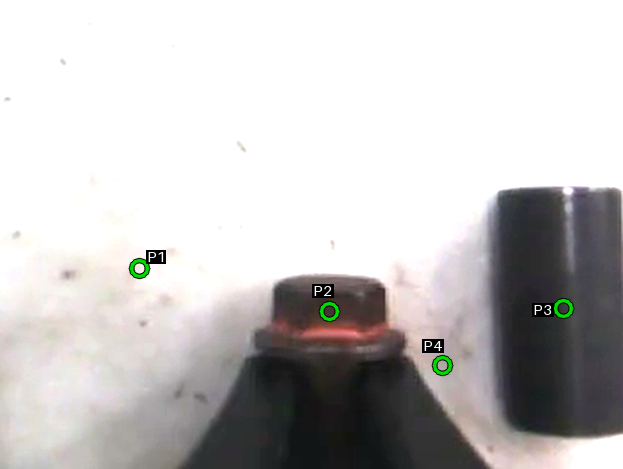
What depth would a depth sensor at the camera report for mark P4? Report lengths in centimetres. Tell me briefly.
From where the picture was taken, mark P4 is about 12.9 cm away.
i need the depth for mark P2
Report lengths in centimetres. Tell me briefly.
The z-distance from the camera to mark P2 is 11.1 cm.
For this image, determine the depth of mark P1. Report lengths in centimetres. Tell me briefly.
Mark P1 lies at roughly 12.1 cm from the camera.
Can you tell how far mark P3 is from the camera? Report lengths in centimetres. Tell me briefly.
Along the camera's viewing axis, mark P3 is 11.8 cm out.
